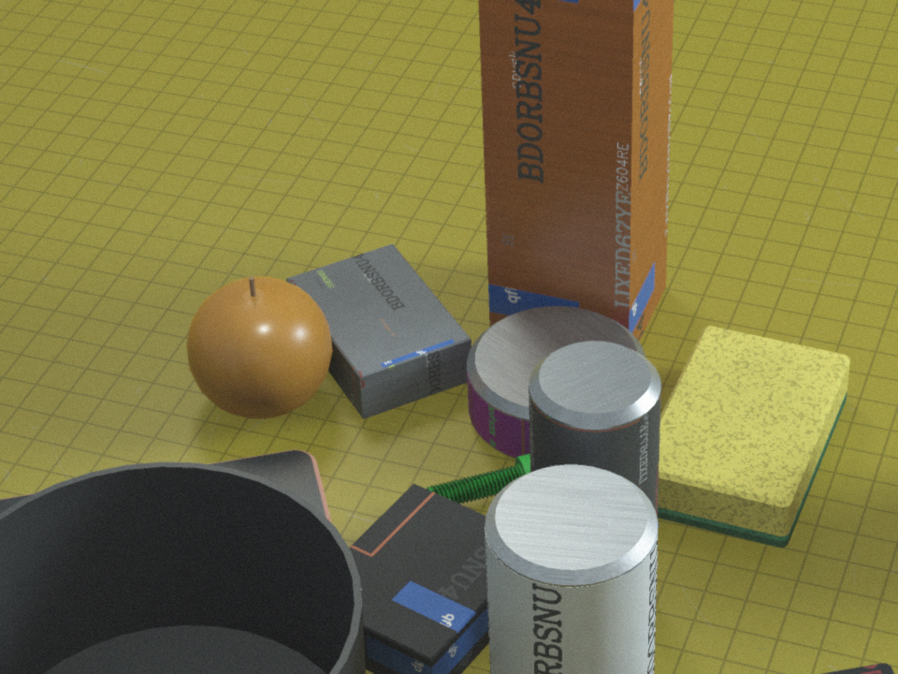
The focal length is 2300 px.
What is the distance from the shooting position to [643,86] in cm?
104.9

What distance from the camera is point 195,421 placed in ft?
3.651

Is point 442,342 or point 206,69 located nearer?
point 442,342

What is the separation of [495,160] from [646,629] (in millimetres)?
282

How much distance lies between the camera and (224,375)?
107.5cm

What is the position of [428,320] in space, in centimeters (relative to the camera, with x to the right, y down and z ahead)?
(-1.0, -0.8, 112.2)

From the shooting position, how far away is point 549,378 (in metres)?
0.920

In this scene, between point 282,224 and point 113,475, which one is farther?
point 282,224

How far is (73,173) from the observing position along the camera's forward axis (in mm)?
1281

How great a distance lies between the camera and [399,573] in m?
0.988

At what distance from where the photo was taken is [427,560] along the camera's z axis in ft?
3.261

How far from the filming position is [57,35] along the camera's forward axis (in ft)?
4.579

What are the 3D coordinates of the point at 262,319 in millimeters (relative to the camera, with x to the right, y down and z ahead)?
(-87, -8, 1074)

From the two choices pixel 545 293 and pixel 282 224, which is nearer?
pixel 545 293

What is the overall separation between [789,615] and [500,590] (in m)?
0.180

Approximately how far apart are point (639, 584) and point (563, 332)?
0.824 ft

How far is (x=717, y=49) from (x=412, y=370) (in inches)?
14.10
